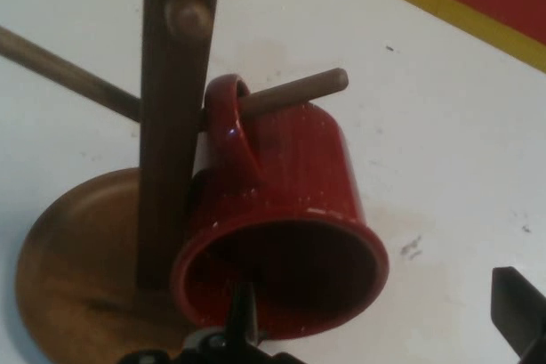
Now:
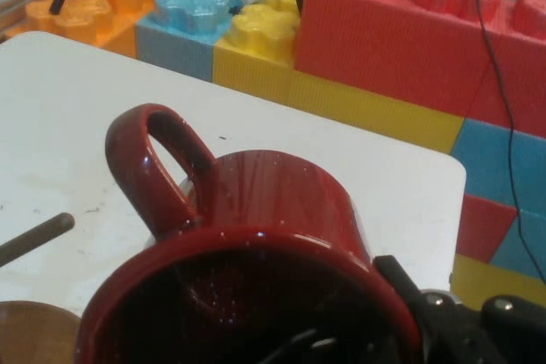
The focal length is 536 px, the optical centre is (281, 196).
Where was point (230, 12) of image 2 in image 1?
out of view
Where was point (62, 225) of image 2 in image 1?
[334, 83]
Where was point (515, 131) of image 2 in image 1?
out of view
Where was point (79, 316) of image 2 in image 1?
hidden
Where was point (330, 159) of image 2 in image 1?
[505, 97]
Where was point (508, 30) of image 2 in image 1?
out of view
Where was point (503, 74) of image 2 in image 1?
out of view
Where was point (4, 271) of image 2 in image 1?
hidden
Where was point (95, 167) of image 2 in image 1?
[257, 53]
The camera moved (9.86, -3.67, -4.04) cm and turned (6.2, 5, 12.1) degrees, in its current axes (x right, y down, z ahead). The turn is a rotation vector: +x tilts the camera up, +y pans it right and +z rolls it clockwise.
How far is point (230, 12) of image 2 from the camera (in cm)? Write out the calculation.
Same point in image 1: out of view, so can't triangulate
Depth ≈ 101.8 cm
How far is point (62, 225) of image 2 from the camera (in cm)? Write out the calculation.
Same point in image 1: (334, 83)
Lens distortion: small
Without the rotation = (334, 83) rotated by (-6.2, -5, -12.1) degrees = (269, 139)
Shift in x = 269 - 62 = 207 px
Pixels from centre = 269 - 281 = -12 px
Depth = (focal length * move right - pixels from centre * move ahead) / shift = (536 * 9.86 - (-12) * (-4.04)) / 207 = (5284.96 - 48.48) / 207 = 5236.48 / 207 = 25.3 cm
